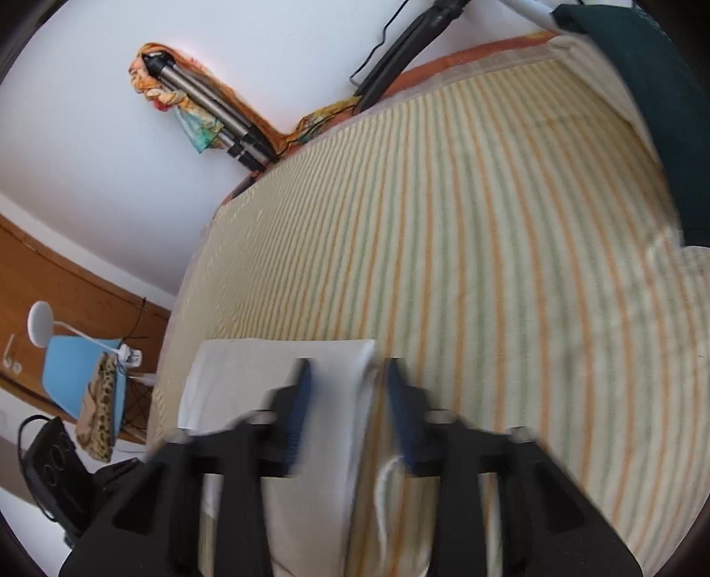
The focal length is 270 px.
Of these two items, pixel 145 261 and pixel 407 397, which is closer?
pixel 407 397

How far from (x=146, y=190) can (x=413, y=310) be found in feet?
2.656

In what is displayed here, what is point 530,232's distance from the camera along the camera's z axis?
0.361 ft

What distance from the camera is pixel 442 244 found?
5.60 inches

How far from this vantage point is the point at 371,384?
0.135m

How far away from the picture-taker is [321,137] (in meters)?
0.321

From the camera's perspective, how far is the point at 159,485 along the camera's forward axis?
0.160 feet

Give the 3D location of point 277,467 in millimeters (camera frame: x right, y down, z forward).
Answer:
(-22, 52, 68)

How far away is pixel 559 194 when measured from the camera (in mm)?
104

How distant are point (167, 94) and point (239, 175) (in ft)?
0.889

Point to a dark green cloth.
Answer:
(657, 88)

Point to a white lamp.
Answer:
(39, 328)

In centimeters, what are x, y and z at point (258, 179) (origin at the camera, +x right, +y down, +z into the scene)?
(-16.0, -19.8, 42.5)

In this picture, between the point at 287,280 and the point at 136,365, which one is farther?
the point at 136,365

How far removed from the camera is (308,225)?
24.0 centimetres

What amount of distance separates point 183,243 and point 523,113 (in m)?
1.007

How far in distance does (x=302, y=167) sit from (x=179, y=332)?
0.335 m

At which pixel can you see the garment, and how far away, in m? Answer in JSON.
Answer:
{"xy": [248, 359], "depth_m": 0.196}

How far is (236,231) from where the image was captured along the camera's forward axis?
0.363m

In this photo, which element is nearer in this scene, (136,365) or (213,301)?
(213,301)
